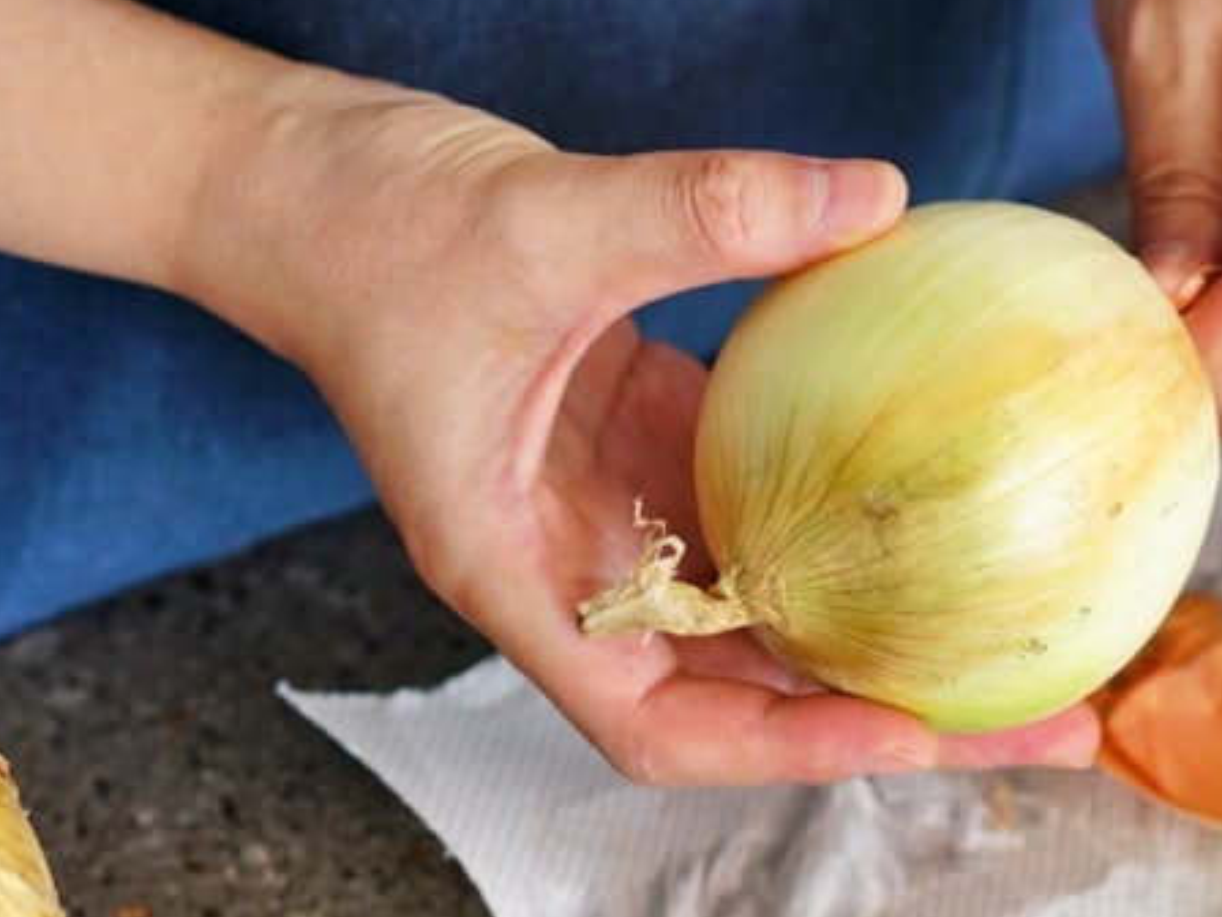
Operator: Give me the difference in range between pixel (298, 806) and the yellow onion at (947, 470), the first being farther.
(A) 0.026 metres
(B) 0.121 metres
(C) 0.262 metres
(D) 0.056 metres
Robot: B
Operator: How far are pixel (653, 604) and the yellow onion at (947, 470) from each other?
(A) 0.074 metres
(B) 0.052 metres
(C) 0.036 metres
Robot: B
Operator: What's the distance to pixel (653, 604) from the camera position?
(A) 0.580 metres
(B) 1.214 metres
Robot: A
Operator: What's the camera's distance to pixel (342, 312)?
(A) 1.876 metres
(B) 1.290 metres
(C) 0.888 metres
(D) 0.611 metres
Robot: D
